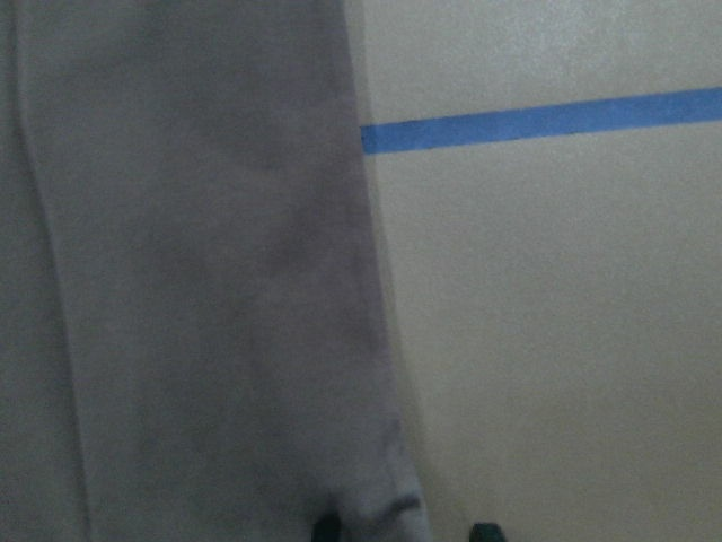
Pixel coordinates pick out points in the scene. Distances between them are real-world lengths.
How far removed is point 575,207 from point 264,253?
3.92 inches

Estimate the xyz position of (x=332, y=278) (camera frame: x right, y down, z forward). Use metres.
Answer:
(-0.010, 0.003, 0.170)

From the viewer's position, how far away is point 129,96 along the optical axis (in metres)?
0.186

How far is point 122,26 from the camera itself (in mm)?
189

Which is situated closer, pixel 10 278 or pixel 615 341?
pixel 615 341

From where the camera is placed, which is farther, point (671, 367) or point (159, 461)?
point (159, 461)

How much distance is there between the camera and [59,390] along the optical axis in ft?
0.599

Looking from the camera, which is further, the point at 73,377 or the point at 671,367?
the point at 73,377

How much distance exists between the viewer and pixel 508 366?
0.157 meters

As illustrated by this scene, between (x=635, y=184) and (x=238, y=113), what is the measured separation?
0.130 metres

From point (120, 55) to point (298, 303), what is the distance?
11.2 centimetres

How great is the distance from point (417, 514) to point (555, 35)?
15.5cm

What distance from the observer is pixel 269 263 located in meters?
0.173

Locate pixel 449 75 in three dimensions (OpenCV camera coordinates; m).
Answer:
(0.028, -0.064, 0.171)

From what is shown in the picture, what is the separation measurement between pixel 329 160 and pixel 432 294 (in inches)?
2.21

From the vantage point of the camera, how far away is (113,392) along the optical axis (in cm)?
17.8

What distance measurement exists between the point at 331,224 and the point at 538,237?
0.066 metres

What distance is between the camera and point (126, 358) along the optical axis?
0.585ft

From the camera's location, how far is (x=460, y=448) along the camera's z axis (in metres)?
0.157

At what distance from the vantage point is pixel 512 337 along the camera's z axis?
6.21 inches

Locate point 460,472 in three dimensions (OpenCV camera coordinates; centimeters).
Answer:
(2.9, 6.1, 15.6)
